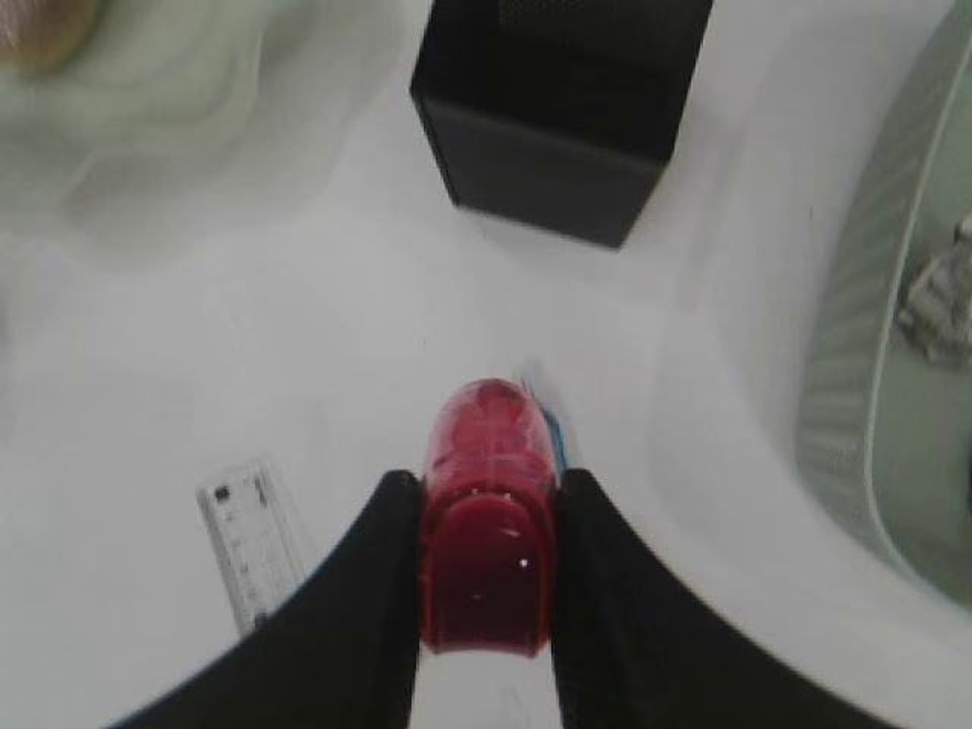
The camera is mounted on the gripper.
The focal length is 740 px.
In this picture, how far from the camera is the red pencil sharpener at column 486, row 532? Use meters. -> Approximately 0.102 m.
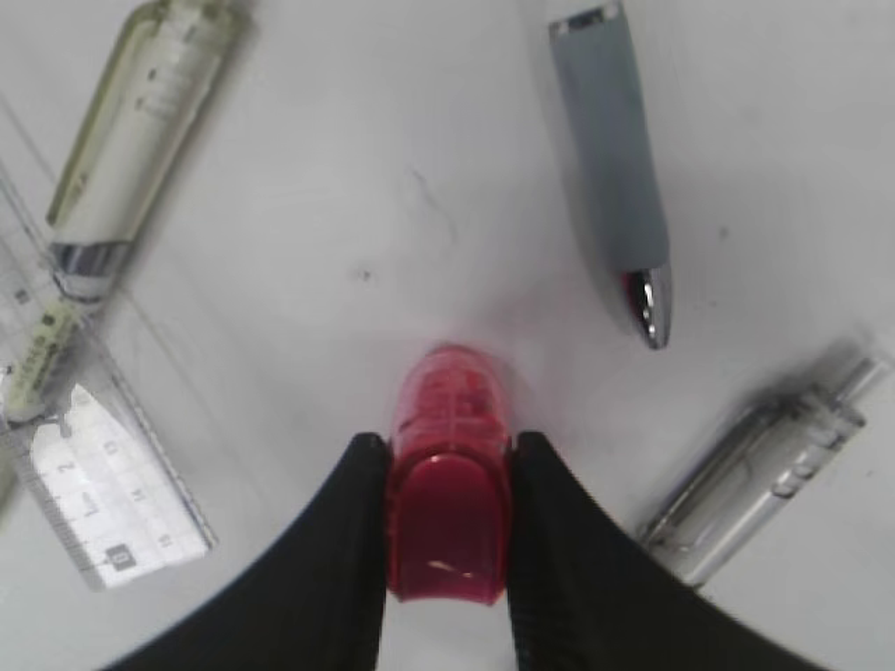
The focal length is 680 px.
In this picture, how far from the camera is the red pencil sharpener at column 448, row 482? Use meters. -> Approximately 0.100 m.
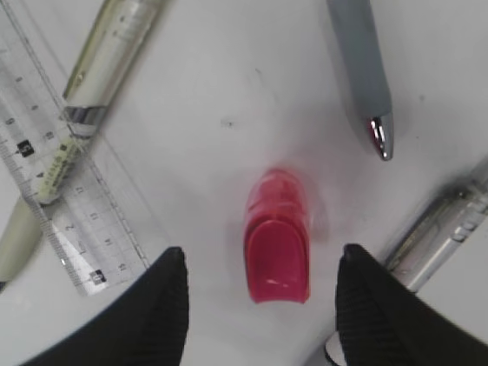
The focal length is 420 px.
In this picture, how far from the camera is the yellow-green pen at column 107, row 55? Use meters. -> Approximately 0.134 m.
